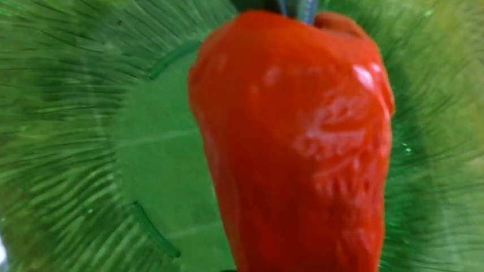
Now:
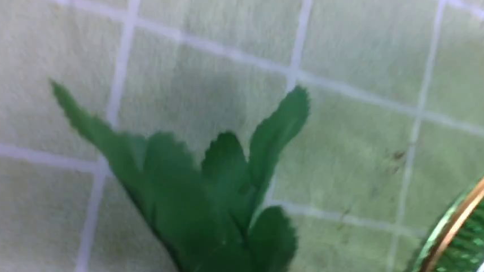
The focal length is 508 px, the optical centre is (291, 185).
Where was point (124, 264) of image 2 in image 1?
out of view
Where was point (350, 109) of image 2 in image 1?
out of view
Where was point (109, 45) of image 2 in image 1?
out of view
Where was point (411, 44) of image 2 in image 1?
out of view
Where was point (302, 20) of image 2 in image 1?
out of view
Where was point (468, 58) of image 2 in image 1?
out of view
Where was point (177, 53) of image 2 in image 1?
out of view
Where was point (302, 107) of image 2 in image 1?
out of view
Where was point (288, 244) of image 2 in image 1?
out of view
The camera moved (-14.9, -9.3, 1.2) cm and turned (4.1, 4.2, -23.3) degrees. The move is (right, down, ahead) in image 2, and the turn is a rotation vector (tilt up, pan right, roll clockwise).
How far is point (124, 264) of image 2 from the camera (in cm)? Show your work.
Same point in image 1: out of view, so can't triangulate
Depth by eye ≈ 14.0 cm
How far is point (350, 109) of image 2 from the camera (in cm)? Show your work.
Same point in image 1: out of view, so can't triangulate
Depth by eye ≈ 16.6 cm
